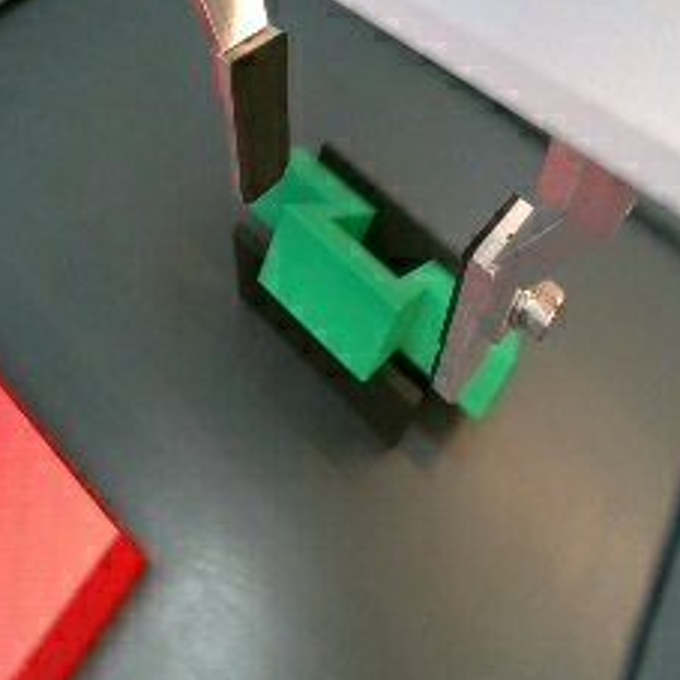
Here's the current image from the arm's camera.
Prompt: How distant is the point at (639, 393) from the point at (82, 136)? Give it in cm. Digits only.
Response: 39.7

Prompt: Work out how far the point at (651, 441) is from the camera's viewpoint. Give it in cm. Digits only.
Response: 29.3

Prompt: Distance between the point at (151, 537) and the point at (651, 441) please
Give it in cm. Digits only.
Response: 29.6

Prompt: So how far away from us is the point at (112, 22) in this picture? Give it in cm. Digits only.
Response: 37.0

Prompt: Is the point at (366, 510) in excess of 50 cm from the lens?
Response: no

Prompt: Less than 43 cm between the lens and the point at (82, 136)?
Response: yes

